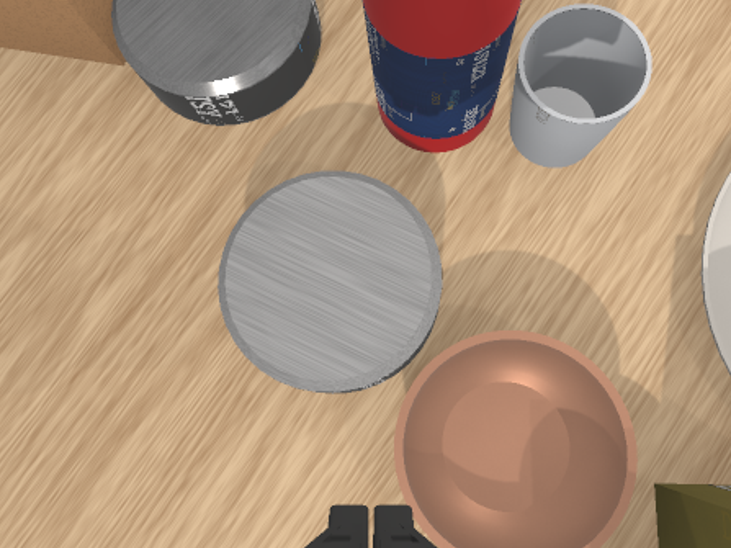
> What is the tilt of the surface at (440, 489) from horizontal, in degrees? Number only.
43
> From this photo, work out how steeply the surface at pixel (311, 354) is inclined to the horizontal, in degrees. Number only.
0
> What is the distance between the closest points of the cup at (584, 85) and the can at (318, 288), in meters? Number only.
0.054
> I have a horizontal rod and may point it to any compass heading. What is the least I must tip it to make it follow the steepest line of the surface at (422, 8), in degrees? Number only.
63
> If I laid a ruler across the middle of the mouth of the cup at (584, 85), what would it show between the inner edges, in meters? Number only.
0.043
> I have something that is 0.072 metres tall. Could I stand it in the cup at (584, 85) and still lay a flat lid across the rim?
No
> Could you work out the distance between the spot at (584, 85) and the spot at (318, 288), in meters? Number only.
0.144
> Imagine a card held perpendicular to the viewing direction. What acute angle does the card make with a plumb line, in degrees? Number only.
77
